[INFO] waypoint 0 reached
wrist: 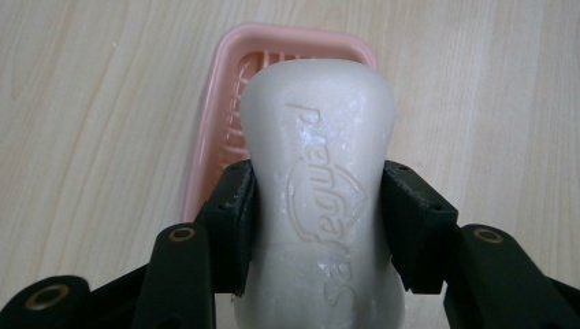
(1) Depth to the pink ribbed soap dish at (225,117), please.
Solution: 15.6 cm
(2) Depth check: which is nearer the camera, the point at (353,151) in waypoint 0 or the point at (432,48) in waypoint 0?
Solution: the point at (353,151) in waypoint 0
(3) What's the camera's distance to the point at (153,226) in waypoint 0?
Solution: 17.2 cm
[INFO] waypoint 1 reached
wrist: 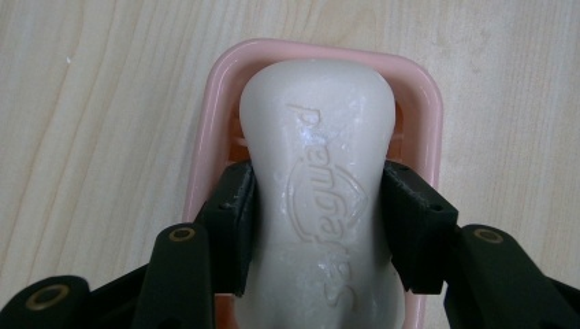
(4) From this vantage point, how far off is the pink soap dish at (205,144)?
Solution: 10.5 cm
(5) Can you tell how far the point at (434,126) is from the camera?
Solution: 10.2 cm
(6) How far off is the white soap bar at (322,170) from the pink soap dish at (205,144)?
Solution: 4.9 cm
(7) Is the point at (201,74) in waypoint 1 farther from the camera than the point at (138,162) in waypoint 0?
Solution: no
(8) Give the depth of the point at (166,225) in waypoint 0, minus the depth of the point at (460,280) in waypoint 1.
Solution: 10.9 cm
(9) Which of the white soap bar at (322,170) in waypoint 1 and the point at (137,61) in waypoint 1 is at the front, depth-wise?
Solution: the white soap bar at (322,170) in waypoint 1
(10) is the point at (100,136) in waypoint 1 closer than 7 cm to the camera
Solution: no
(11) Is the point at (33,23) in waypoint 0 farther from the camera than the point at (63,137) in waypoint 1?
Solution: yes
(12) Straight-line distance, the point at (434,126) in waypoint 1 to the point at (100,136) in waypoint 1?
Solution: 14.2 cm
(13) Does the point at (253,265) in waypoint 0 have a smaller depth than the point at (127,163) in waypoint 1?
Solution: yes
